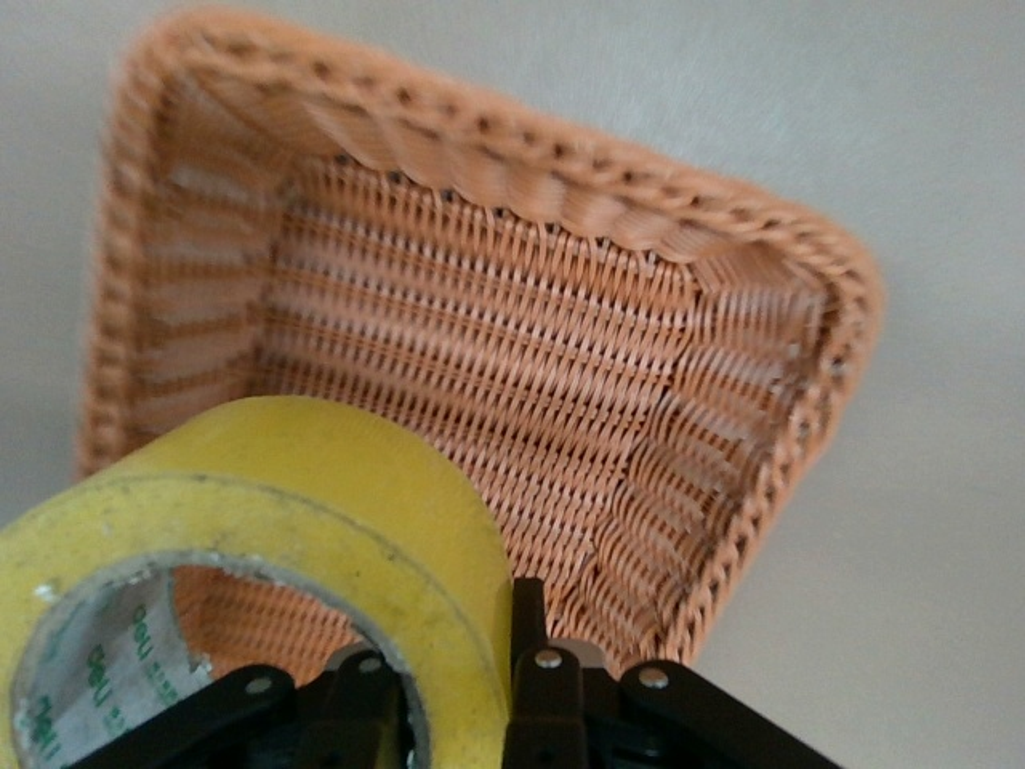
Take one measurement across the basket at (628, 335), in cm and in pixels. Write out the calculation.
True size: about 24.0 cm
Opposite edges: (101, 212), (802, 472)
Size in the image = sqrt((802 - 101)^2 + (472 - 212)^2) = 748 px
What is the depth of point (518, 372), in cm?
26.3
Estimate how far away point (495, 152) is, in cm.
19.0
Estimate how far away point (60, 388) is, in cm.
26.3
